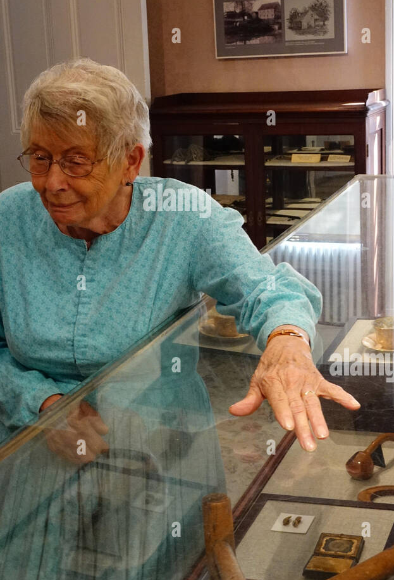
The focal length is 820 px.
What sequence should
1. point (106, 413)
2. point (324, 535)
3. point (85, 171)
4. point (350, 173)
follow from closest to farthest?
point (324, 535), point (106, 413), point (85, 171), point (350, 173)

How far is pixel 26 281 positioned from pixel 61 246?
10cm

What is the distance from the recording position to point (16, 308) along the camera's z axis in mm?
1699

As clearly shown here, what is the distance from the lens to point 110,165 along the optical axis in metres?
1.60

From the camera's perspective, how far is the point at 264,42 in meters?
4.76

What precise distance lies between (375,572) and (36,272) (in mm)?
1026

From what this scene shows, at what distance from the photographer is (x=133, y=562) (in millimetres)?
940

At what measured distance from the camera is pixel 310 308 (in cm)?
156

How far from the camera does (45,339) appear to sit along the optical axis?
1667 mm

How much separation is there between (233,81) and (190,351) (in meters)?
3.68

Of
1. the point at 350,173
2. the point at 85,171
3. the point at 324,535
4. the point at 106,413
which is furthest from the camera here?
the point at 350,173

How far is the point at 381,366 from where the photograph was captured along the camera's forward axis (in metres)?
1.42

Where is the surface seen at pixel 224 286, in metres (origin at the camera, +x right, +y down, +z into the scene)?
(0.05, -0.01, 1.67)

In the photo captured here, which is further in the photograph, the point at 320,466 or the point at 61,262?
the point at 61,262

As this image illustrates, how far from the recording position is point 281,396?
1240 millimetres

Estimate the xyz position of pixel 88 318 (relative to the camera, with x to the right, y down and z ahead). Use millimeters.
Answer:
(-219, 56, 1670)

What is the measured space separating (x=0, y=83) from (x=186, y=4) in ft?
4.10

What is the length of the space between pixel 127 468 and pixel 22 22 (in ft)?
14.2

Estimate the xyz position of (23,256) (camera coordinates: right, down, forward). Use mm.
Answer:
(-365, -70, 1722)

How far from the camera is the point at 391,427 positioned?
3.97ft

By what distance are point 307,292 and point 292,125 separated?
2.90 meters

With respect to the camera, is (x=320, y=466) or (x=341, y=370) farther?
(x=341, y=370)

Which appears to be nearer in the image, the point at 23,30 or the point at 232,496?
the point at 232,496
